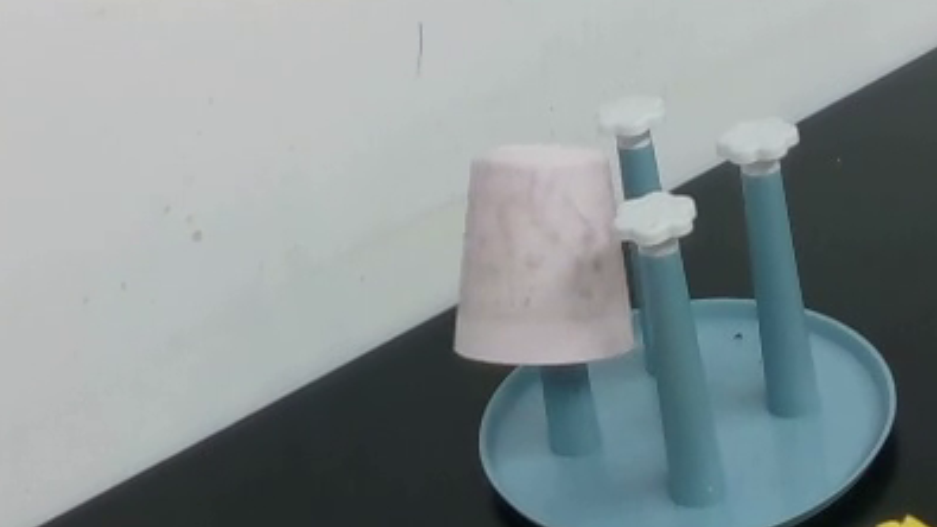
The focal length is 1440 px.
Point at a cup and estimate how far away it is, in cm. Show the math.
Position in the image: (539, 255)
Edge pixels: (544, 145), (544, 364)
Apparent span = 364 - 145 = 219 px
True span ≈ 9.1 cm
Depth = focal length * true span / apparent span = 1440 * 9.1 / 219 = 59.8 cm
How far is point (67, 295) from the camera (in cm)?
70.7
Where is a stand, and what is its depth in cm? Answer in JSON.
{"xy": [824, 445], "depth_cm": 64.1}
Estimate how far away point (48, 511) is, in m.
0.740
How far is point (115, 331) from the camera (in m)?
0.728
